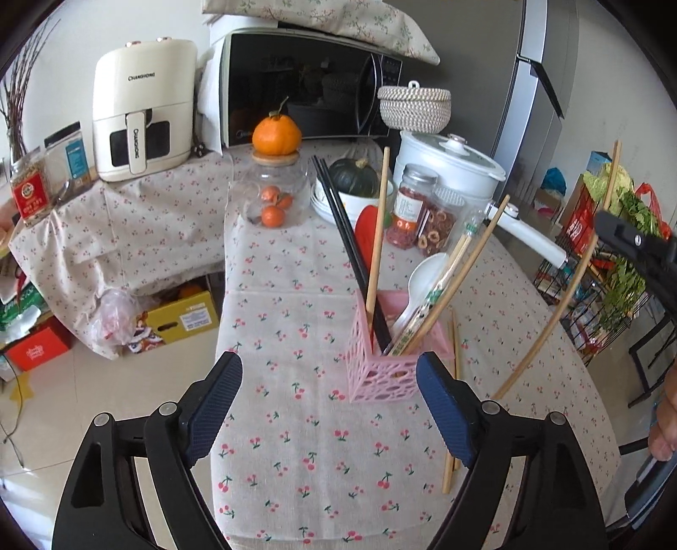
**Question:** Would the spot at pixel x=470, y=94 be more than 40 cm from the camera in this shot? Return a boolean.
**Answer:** True

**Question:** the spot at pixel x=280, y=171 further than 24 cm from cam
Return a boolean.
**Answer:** True

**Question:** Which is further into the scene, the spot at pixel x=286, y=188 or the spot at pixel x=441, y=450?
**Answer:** The spot at pixel x=286, y=188

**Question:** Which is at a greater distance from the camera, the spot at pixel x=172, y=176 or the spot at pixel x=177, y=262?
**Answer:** The spot at pixel x=177, y=262

